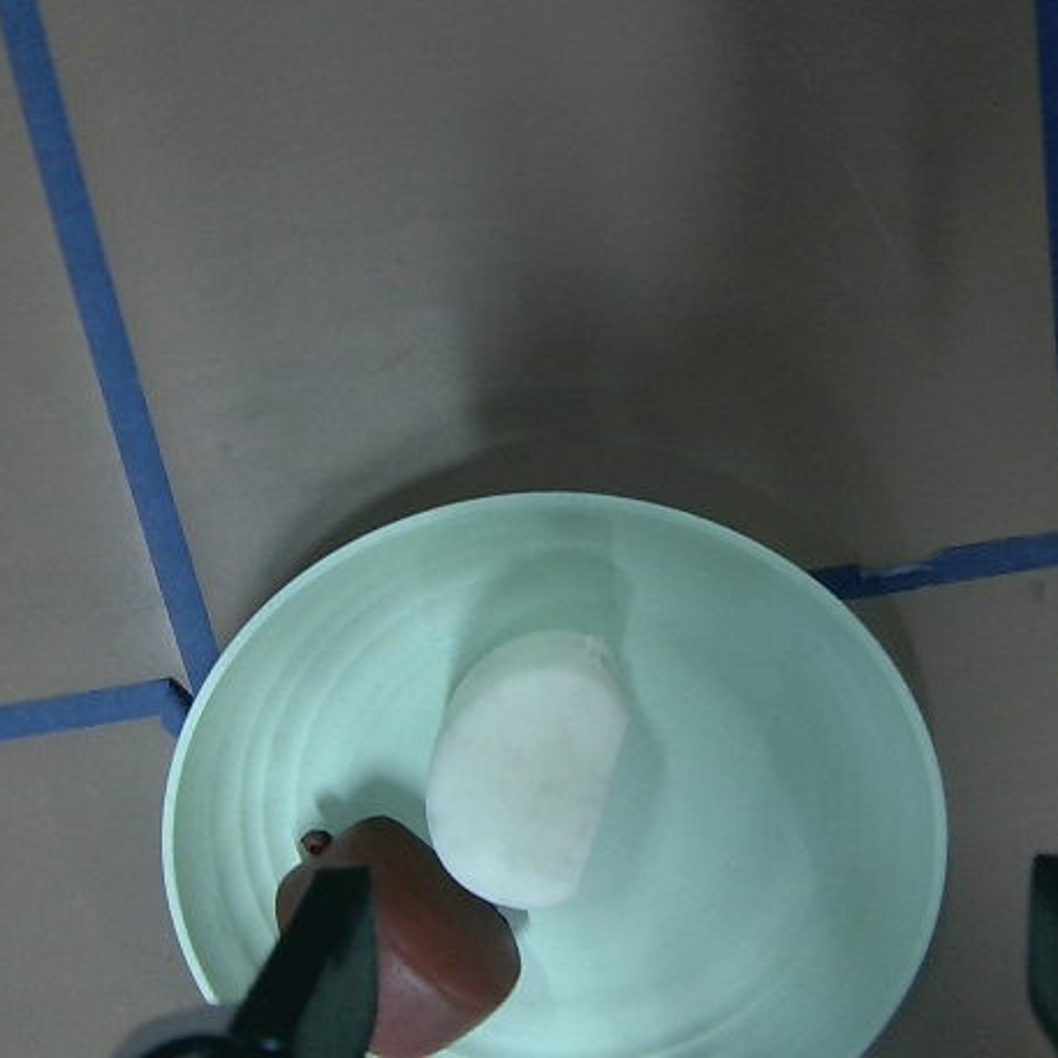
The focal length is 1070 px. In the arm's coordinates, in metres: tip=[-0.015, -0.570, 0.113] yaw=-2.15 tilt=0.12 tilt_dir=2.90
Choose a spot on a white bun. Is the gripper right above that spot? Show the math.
White bun: at (531, 769)
Where the gripper would land: (641, 619)
Offset right in the image ~ -0.028 m
Offset up in the image ~ -0.024 m
Image right, in the arm's axes = (cos(yaw), sin(yaw)) = (cos(-2.15), sin(-2.15)) = (-0.547, -0.837)
Image up, in the arm's axes = (-sin(yaw), cos(yaw)) = (0.837, -0.547)
Move = offset right * image right + offset up * image up = -0.028 * (-0.547, -0.837) + (-0.024) * (0.837, -0.547) = (-0.005, 0.037) m
New position = tip + move = (-0.015, -0.570) + (-0.005, 0.037) = (-0.020, -0.533) m
Distance to move = sqrt((-0.005)**2 + 0.037**2) = 0.037 m
Lined up (within 0.02 m)? 0.037 >= 0.02, so no
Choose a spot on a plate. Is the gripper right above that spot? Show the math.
Plate: at (790, 760)
Where the gripper would land: (641, 619)
Offset right in the image ~ 0.040 m
Offset up in the image ~ -0.042 m
Image right, in the arm's axes = (cos(yaw), sin(yaw)) = (cos(-2.15), sin(-2.15)) = (-0.547, -0.837)
Image up, in the arm's axes = (-sin(yaw), cos(yaw)) = (0.837, -0.547)
Move = offset right * image right + offset up * image up = 0.040 * (-0.547, -0.837) + (-0.042) * (0.837, -0.547) = (-0.057, -0.011) m
New position = tip + move = (-0.015, -0.570) + (-0.057, -0.011) = (-0.072, -0.581) m
Distance to move = sqrt((-0.057)**2 + (-0.011)**2) = 0.058 m
Lined up (within 0.02 m)? 0.058 >= 0.02, so no
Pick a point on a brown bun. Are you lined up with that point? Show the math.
Brown bun: at (408, 954)
Where the gripper would land: (641, 619)
Offset right in the image ~ -0.061 m
Offset up in the image ~ -0.073 m
Image right, in the arm's axes = (cos(yaw), sin(yaw)) = (cos(-2.15), sin(-2.15)) = (-0.547, -0.837)
Image up, in the arm's axes = (-sin(yaw), cos(yaw)) = (0.837, -0.547)
Move = offset right * image right + offset up * image up = -0.061 * (-0.547, -0.837) + (-0.073) * (0.837, -0.547) = (-0.028, 0.091) m
New position = tip + move = (-0.015, -0.570) + (-0.028, 0.091) = (-0.043, -0.479) m
Distance to move = sqrt((-0.028)**2 + 0.091**2) = 0.095 m
Lined up (within 0.02 m)? 0.095 >= 0.02, so no
